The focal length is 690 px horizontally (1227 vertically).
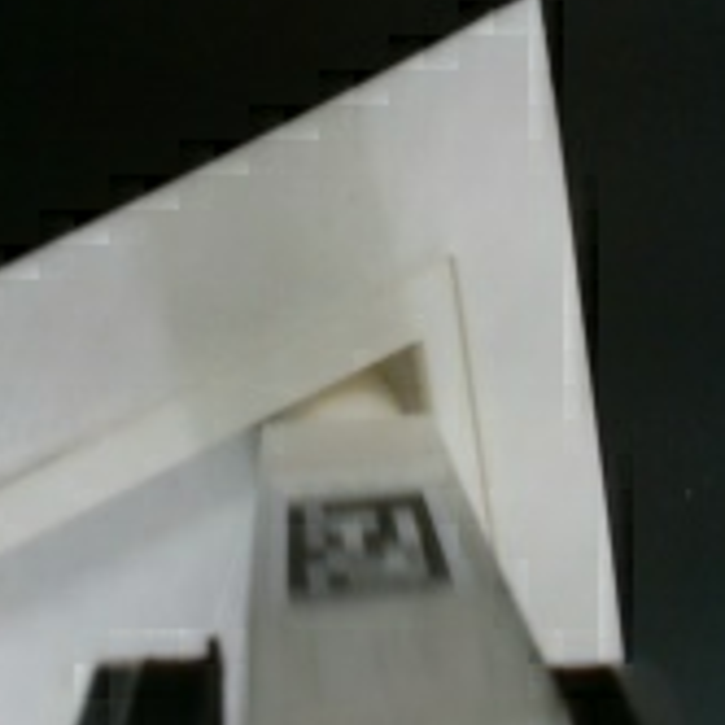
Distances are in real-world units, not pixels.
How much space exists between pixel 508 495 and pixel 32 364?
8.6 cm

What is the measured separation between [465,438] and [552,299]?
2.1 centimetres

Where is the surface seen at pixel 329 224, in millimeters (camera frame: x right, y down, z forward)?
(-6, -13, 119)

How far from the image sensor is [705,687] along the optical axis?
16.9 cm

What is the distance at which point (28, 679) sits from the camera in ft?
0.490

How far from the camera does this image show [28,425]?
118 mm

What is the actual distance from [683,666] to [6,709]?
155 mm

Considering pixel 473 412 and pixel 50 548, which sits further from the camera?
pixel 50 548

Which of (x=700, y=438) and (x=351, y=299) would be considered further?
(x=700, y=438)

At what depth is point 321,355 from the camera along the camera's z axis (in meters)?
0.122

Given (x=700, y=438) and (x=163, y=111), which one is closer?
(x=163, y=111)

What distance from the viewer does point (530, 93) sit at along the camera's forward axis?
120 mm

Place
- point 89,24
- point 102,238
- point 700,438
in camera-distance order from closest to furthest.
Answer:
point 102,238 → point 89,24 → point 700,438

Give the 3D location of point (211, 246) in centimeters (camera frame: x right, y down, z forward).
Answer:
(-2.6, -1.1, 11.8)

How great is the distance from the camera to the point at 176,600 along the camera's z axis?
0.150 metres

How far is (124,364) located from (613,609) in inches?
3.67

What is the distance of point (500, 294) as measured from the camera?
12.3cm

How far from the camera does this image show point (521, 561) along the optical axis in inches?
5.11

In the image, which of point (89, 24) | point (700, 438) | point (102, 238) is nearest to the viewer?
point (102, 238)

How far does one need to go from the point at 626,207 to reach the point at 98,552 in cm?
12.2

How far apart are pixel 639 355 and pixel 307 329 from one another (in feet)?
0.262

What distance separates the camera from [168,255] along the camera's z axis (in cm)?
11.7

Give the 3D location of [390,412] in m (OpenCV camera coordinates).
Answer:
(0.005, 0.005, 0.129)
